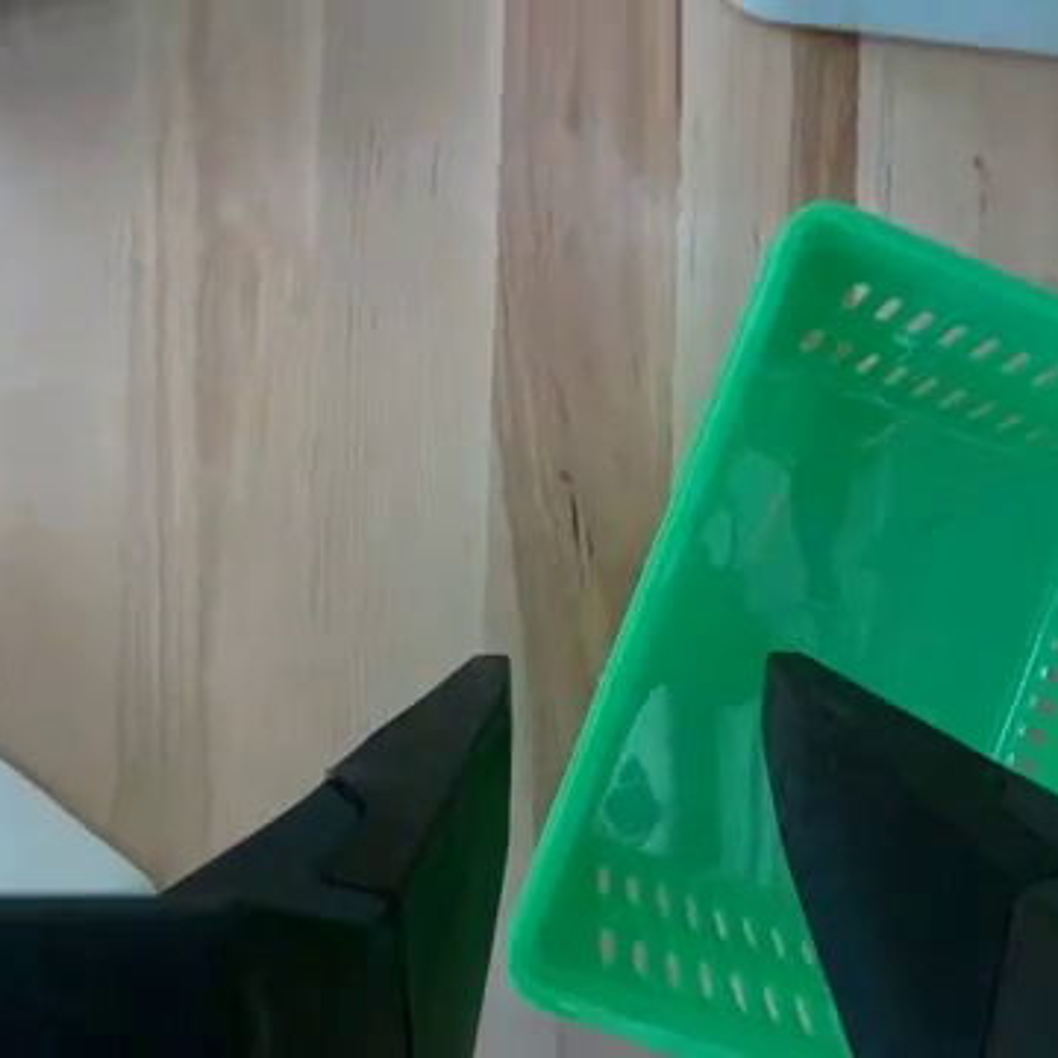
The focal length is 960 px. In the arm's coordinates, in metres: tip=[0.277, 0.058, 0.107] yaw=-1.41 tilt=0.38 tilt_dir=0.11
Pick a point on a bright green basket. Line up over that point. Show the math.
Bright green basket: pixel (1003, 512)
Spot straight below the gripper: (616, 656)
Gap right in the image ≈ 0.098 m
Gap up in the image ≈ 0.028 m
Image right, in the arm's axes = (cos(yaw), sin(yaw)) = (cos(-1.41), sin(-1.41)) = (0.160, -0.987)
Image up, in the arm's axes = (-sin(yaw), cos(yaw)) = (0.987, 0.160)
Move = gap right * image right + gap up * image up = 0.098 * (0.160, -0.987) + 0.028 * (0.987, 0.160) = (0.043, -0.092) m
Goal = tip + move = (0.277, 0.058) + (0.043, -0.092) = (0.320, -0.034) m
Distance to move = sqrt(0.043^2 + (-0.092)^2) = 0.102 m
Lined up to begin with (within 0.02 m)? 0.102 >= 0.02, so no
